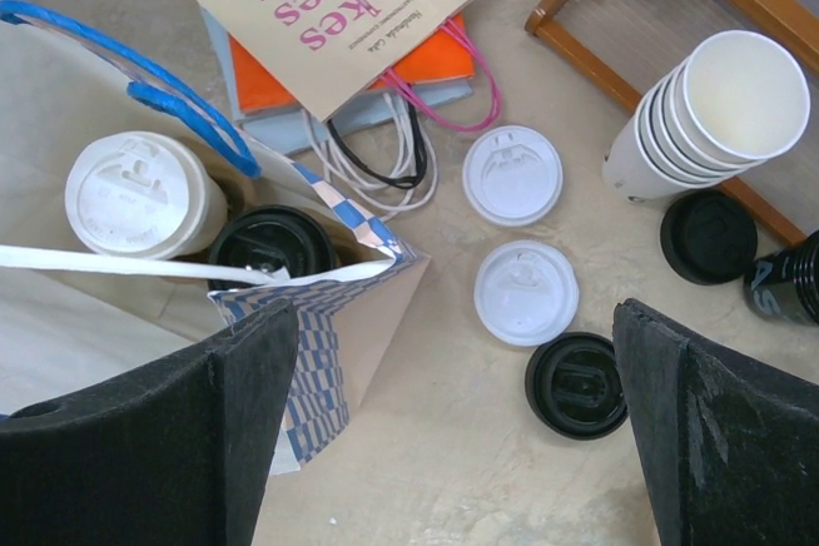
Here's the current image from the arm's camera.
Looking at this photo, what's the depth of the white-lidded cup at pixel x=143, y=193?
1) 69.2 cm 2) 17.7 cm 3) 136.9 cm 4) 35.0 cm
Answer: 4
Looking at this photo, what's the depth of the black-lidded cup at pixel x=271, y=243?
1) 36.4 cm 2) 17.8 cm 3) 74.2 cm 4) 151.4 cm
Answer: 1
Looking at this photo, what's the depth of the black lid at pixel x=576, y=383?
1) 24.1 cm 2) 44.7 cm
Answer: 2
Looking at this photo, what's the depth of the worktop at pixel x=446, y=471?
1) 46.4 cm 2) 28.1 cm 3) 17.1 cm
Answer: 1
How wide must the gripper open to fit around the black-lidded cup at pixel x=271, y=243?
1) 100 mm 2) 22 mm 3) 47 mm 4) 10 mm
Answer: 3
